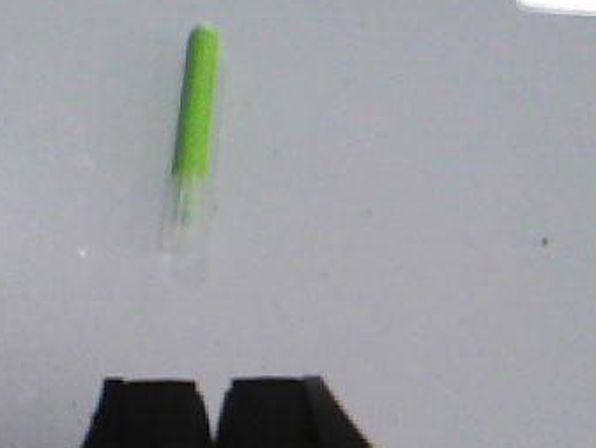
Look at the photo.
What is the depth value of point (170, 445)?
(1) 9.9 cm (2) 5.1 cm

1

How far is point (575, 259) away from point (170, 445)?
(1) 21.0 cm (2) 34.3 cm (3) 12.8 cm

2

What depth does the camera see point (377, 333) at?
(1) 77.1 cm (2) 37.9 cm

2

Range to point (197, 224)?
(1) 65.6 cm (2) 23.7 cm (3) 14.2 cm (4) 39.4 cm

4

